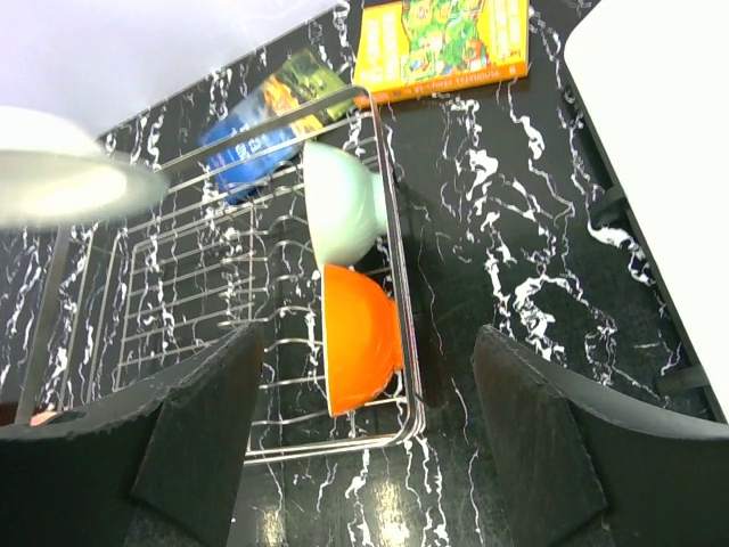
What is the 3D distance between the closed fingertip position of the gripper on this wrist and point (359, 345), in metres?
0.158

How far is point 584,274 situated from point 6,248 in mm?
918

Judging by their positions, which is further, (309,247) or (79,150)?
(309,247)

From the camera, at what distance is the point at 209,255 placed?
1.841ft

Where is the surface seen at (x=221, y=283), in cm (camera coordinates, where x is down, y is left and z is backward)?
(0.6, 17.7, -53.5)

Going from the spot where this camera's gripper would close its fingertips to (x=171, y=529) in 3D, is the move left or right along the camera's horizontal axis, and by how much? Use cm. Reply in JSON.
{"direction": "left", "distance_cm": 3.6}

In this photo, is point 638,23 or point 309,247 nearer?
point 638,23

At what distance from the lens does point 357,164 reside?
1.211 ft

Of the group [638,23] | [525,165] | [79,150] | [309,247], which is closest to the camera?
[79,150]

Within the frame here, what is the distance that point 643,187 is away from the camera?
0.340m

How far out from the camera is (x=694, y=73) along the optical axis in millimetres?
315

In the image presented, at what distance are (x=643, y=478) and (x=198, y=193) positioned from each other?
636 millimetres

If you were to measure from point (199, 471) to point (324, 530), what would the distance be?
336 millimetres

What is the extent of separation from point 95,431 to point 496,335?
0.102m

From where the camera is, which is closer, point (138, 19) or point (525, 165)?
point (525, 165)

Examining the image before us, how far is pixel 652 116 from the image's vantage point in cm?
33.8

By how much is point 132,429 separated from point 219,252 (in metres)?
0.511

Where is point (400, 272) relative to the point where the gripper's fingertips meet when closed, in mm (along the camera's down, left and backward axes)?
(-24, -27, -210)

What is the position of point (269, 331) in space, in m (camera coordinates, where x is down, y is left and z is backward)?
(0.057, 0.108, -0.482)

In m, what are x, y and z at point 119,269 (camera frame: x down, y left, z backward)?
(-0.013, 0.354, -0.628)

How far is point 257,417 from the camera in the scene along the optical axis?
0.450m

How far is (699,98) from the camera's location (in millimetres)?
309

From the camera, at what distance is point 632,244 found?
0.362 meters

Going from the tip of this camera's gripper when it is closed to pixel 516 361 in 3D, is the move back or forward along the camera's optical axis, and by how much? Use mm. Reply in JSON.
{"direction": "back", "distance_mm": 42}

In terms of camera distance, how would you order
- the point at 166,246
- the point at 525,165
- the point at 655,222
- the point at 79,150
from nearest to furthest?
the point at 79,150 < the point at 655,222 < the point at 525,165 < the point at 166,246

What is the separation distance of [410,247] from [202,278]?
27.2 centimetres

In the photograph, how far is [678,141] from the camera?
0.320 metres
